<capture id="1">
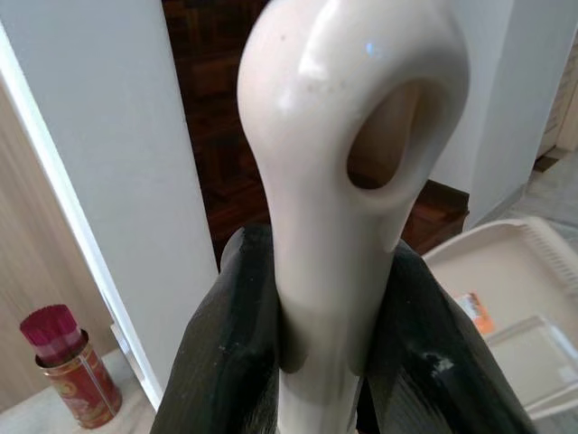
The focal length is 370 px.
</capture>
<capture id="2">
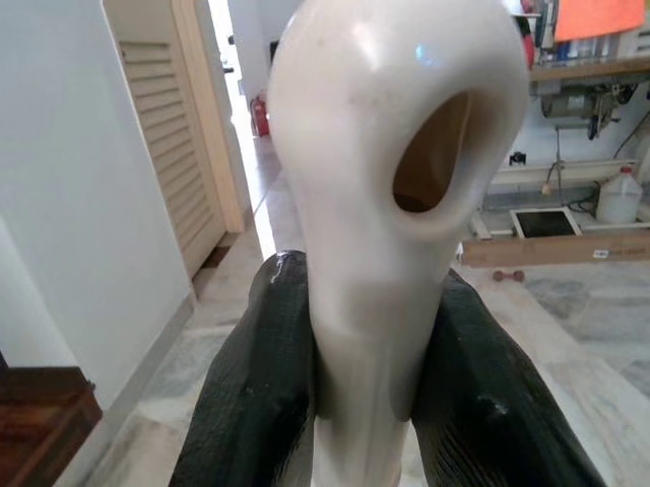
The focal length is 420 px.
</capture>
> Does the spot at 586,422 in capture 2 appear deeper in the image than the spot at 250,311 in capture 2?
Yep.
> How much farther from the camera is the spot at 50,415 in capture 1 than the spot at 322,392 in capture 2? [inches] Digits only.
32.9
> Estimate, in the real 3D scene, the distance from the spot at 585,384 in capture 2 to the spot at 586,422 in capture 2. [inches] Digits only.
4.6
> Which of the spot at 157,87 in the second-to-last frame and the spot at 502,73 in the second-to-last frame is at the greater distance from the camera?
spot at 502,73 in the second-to-last frame
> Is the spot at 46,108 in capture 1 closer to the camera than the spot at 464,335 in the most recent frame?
Nope.
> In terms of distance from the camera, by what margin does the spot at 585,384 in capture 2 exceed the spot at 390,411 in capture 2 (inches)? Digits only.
37.5
